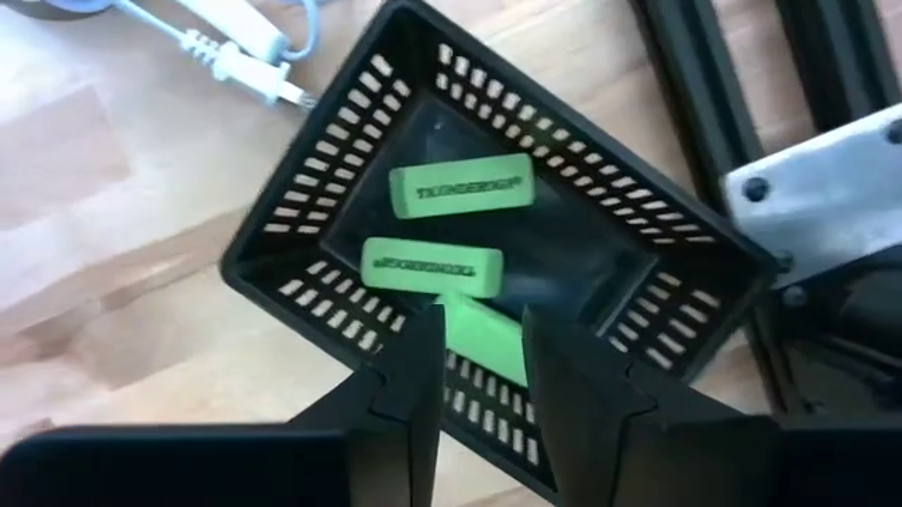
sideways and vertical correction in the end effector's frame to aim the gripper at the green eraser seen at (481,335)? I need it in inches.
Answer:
right: 0.1 inches / down: 1.8 inches
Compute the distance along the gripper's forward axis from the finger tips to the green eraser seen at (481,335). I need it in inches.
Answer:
approximately 2.9 inches
